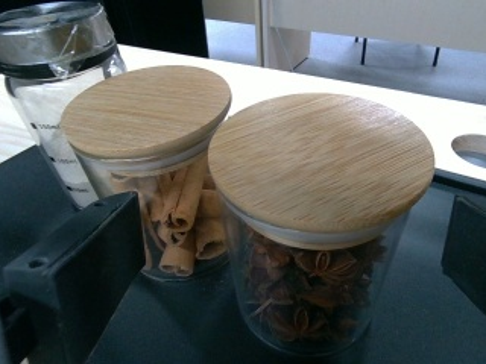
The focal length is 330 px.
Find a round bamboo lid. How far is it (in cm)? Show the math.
Location: (152, 109)
Edge pixels: (60, 120), (228, 105)
Apparent size = √((228 − 60)² + (120 − 105)²) = 169 px
Real size ≈ 6.3 cm
Depth = focal length × real size ÷ apparent size = 330 × 6.3 ÷ 169 = 12.3 cm
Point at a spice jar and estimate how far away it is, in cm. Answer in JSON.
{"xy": [322, 158], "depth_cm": 10.1}
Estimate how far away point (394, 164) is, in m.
0.098
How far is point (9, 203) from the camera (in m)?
0.226
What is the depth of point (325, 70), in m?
2.040
